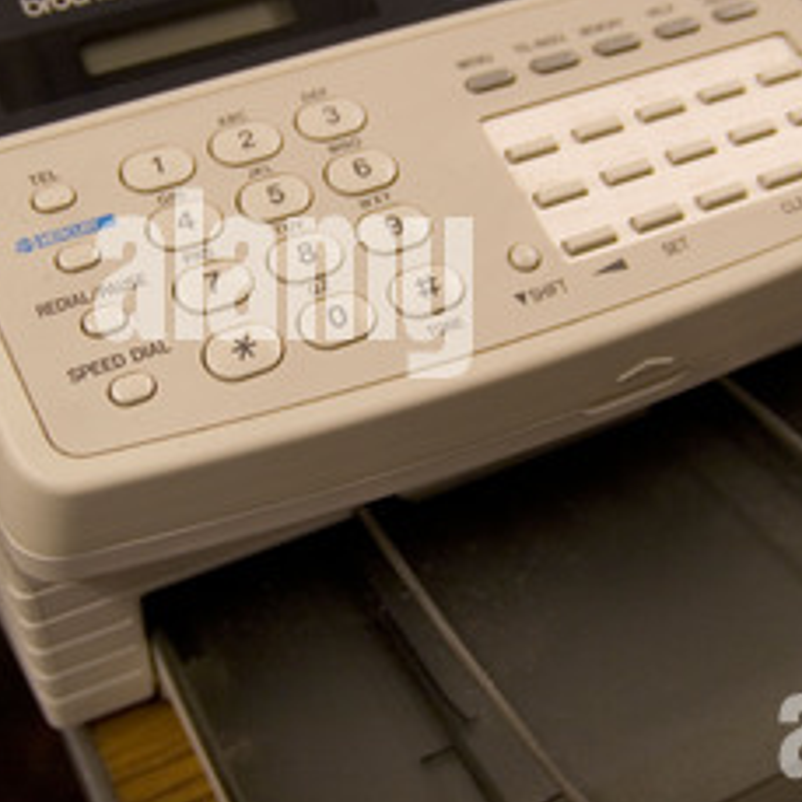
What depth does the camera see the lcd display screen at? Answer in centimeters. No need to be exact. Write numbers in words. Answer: Forty-nine centimetres
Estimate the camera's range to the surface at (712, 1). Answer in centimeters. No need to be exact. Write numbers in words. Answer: Fifty centimetres
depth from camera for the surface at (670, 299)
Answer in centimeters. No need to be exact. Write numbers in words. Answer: Forty-five centimetres
